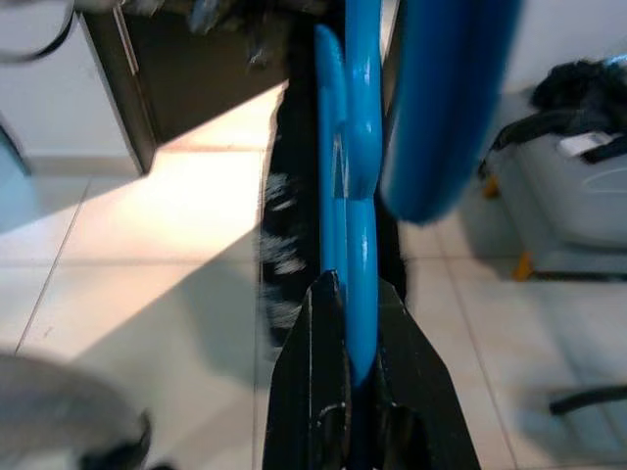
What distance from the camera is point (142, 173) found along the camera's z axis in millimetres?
1297

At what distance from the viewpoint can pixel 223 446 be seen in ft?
2.66

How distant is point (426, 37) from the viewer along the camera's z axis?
0.06 meters

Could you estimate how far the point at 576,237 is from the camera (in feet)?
2.82

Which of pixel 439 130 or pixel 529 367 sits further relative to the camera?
pixel 529 367

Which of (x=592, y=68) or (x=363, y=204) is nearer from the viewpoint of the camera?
(x=363, y=204)

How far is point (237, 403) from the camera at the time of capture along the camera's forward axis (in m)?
0.86

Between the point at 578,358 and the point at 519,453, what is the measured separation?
0.27 metres

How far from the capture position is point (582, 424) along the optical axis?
859mm

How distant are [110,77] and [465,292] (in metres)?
1.10

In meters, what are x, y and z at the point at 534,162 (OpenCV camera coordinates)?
(0.521, -0.163, 0.964)

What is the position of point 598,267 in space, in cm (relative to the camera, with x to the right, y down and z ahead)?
(64.7, 9.0, 92.6)

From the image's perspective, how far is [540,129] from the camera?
0.94m

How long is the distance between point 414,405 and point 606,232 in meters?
0.94

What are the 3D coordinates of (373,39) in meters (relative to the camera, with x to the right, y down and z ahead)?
(0.010, -0.036, 0.075)

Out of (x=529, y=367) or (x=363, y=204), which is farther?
(x=529, y=367)

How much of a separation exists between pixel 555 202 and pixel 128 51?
43.87 inches

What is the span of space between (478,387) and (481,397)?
21 millimetres

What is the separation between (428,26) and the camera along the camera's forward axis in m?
0.06

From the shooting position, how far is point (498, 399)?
0.88 m

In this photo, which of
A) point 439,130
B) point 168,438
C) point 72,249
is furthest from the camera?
point 72,249

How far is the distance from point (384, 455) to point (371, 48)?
0.239ft

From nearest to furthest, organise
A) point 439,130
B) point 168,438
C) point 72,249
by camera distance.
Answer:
point 439,130 < point 168,438 < point 72,249
